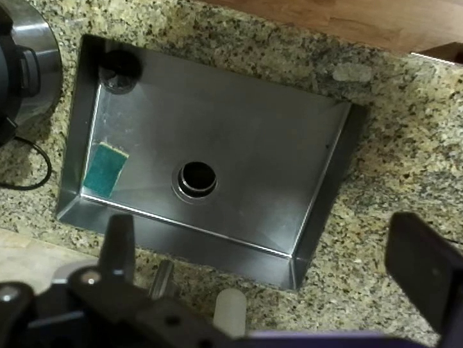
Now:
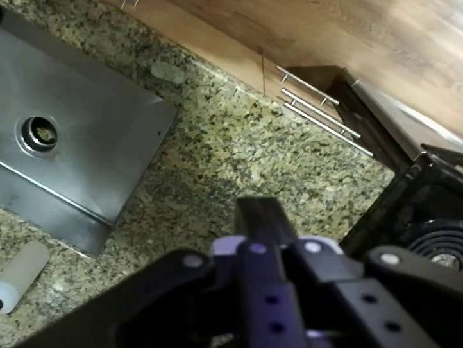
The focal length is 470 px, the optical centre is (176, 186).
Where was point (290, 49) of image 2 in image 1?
[399, 38]
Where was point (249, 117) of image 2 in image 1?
[455, 96]
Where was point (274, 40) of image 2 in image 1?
[380, 34]
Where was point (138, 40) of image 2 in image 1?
[314, 47]
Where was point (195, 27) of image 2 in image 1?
hidden
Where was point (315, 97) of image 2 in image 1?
out of view
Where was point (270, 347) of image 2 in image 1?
on the gripper
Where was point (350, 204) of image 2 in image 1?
out of view
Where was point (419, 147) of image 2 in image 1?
out of view
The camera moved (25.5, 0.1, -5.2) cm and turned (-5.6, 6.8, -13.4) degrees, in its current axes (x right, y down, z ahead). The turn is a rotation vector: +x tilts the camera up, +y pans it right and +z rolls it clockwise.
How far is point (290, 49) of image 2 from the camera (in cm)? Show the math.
Same point in image 1: (399, 38)
Lens distortion: small
With the camera's turn undone = (399, 38) rotated by (5.6, -6.8, 13.4) degrees = (372, 44)
Shift in x = 372 - 290 = 82 px
Pixels from centre = 372 - 176 = 196 px
Depth = (focal length * move right - pixels from centre * move ahead) / shift = (470 * 25.5 - 196 * (-5.2)) / 82 = (11985 - (-1019.2)) / 82 = 13004.2 / 82 = 158.6 cm
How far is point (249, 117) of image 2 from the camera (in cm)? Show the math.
Same point in image 1: (455, 96)
Lens distortion: small
With the camera's turn undone = (455, 96) rotated by (5.6, -6.8, 13.4) degrees = (406, 113)
Shift in x = 406 - 249 = 157 px
Pixels from centre = 406 - 176 = 230 px
Depth = (focal length * move right - pixels from centre * move ahead) / shift = (470 * 25.5 - 230 * (-5.2)) / 157 = (11985 - (-1196)) / 157 = 13181 / 157 = 84.0 cm
